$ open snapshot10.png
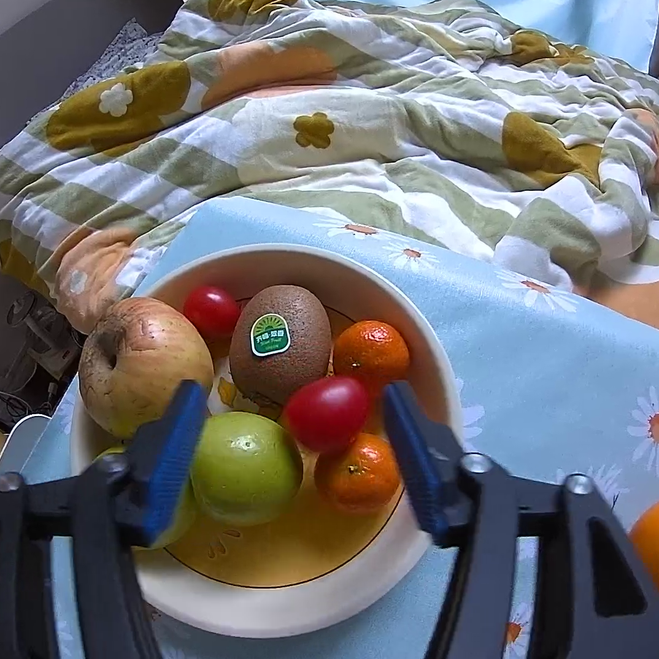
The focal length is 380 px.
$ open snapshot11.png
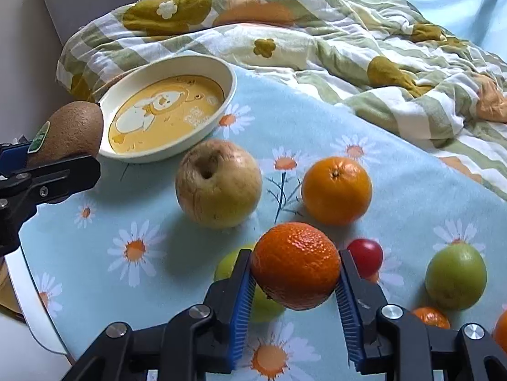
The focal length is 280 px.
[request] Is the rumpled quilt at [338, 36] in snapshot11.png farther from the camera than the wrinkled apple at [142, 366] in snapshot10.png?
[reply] yes
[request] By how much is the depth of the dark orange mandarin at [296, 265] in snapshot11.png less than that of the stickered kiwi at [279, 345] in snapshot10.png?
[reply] 7.1 centimetres
